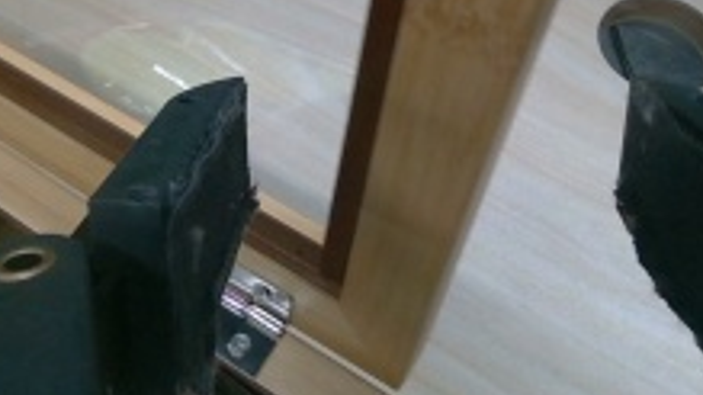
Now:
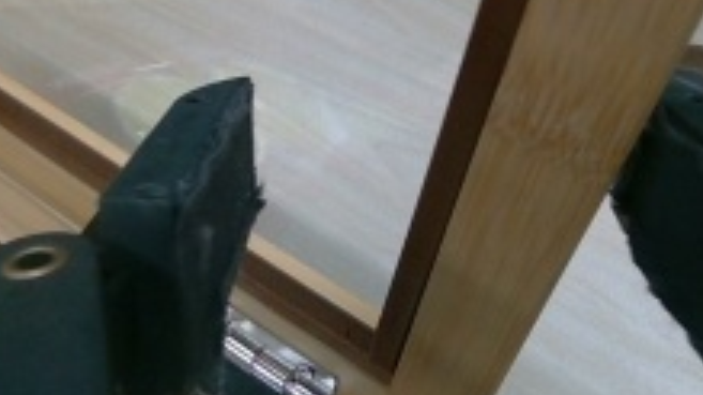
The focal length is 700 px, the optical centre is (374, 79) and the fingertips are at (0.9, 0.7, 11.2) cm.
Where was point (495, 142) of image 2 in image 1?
[413, 35]
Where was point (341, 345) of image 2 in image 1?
[293, 262]
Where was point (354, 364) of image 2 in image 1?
[306, 280]
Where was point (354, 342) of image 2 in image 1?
[304, 258]
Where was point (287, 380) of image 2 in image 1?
[247, 304]
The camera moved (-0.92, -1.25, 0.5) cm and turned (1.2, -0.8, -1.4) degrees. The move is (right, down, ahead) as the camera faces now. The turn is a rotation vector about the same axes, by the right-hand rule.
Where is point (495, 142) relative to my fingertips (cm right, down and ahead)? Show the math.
In image 1: (413, 35)
Lens distortion: small
With the camera's turn undone = (413, 35) rotated by (-1.2, 0.8, 1.4) degrees = (424, 51)
Parallax in y = 51 - 142 = -91 px
Pixels from centre = 51 - 79 = -28 px
Depth = (focal length * move down - pixels from centre * move ahead) / parallax = (700 * (-1.25) - (-28) * 0.5) / (-91) = (-875 - (-14)) / (-91) = -861 / (-91) = 9.5 cm
Right of the camera = (x - centre x) * depth / focal length = (495 - 374) * 9.5 / 700 = 1.6 cm
Down from the camera = (y - centre y) * depth / focal length = (142 - 79) * 9.5 / 700 = 0.9 cm
From the fingertips = (right, down, depth) - fingertips = (1.6, 0.9, 9.5) - (0.9, 0.7, 11.2) = (0.7, 0.2, -1.7) cm
Between the fingers? yes
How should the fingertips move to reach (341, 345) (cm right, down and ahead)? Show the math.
In image 1: (293, 262)
Lens distortion: small
With the camera's turn undone = (293, 262) rotated by (-1.2, 0.8, 1.4) degrees = (298, 276)
Parallax in y = 276 - 345 = -69 px
Pixels from centre = 276 - 79 = 197 px
Depth = (focal length * move down - pixels from centre * move ahead) / parallax = (700 * (-1.25) - 197 * 0.5) / (-69) = (-875 - 98.5) / (-69) = -973.5 / (-69) = 14.1 cm
Right of the camera = (x - centre x) * depth / focal length = (341 - 374) * 14.1 / 700 = -0.7 cm
Down from the camera = (y - centre y) * depth / focal length = (345 - 79) * 14.1 / 700 = 5.4 cm
From the fingertips = (right, down, depth) - fingertips = (-0.7, 5.4, 14.1) - (0.9, 0.7, 11.2) = (-1.6, 4.7, 2.9) cm
Between the fingers? no
